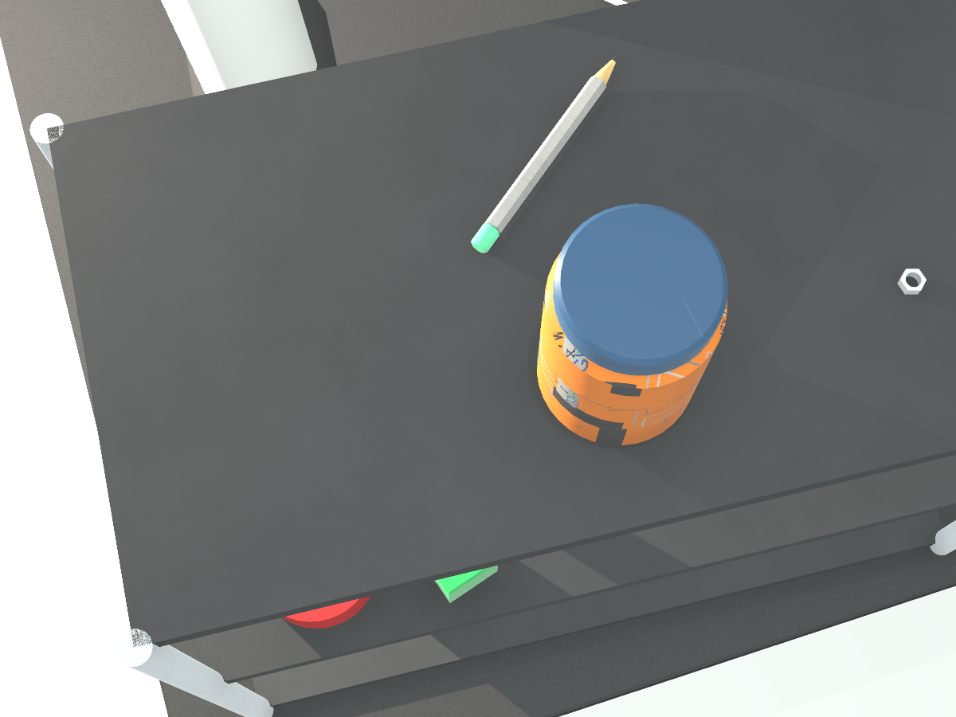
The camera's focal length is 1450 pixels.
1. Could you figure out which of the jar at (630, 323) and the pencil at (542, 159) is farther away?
pencil
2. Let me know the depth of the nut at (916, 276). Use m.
0.619
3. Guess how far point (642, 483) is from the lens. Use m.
0.595
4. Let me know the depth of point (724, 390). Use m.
0.606
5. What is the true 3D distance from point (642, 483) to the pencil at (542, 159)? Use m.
0.147
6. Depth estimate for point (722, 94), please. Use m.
0.648
